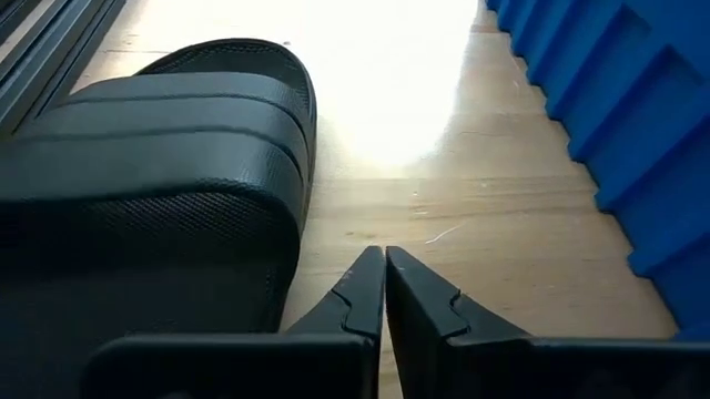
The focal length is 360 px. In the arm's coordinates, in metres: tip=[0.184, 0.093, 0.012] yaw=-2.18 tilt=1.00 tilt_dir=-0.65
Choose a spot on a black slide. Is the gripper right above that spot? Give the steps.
Black slide: at (156, 173)
Spot straight below the gripper: (379, 304)
Error right in the picture ≈ -0.061 m
Error up in the picture ≈ 0.007 m
Picture right, in the arm's axes = (cos(yaw), sin(yaw)) = (cos(-2.18), sin(-2.18)) = (-0.572, -0.820)
Picture up, in the arm's axes = (-sin(yaw), cos(yaw)) = (0.820, -0.572)
Move = error right * picture right + error up * picture up = -0.061 * (-0.572, -0.820) + 0.007 * (0.820, -0.572) = (0.041, 0.046) m
Target = tip + move = (0.184, 0.093) + (0.041, 0.046) = (0.225, 0.139) m
Distance to move = sqrt(0.041^2 + 0.046^2) = 0.062 m
Lined up (within 0.02 m)? 0.062 >= 0.02, so no
